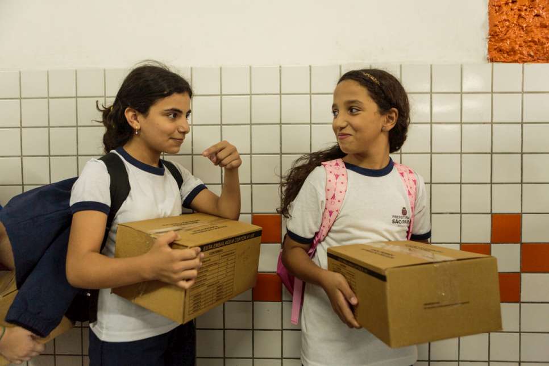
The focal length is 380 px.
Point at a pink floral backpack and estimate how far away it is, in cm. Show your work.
Location: (331, 216)
Edges: (284, 285), (394, 163)
Size in pixels = √((394 − 284)² + (285 − 163)²) = 164 px
Physical size ≈ 43.9 cm
Distance = focal length × physical size ÷ size in pixels = 380 × 43.9 ÷ 164 = 101.7 cm
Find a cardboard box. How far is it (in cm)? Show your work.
Location: (420, 291)
Edges: (328, 267), (500, 308)
Size in pixels = √((500 − 328)² + (308 − 267)²) = 177 px
Physical size ≈ 35.3 cm
Distance = focal length × physical size ÷ size in pixels = 380 × 35.3 ÷ 177 = 75.8 cm
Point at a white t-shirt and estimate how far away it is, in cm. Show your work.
Location: (134, 208)
Edges: (124, 340), (136, 161)
Size in pixels = √((136 − 124)² + (340 − 161)²) = 179 px
Physical size ≈ 45.9 cm
Distance = focal length × physical size ÷ size in pixels = 380 × 45.9 ÷ 179 = 97.4 cm
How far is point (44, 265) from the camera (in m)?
0.961
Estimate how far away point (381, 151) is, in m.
1.018
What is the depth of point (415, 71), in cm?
133.6
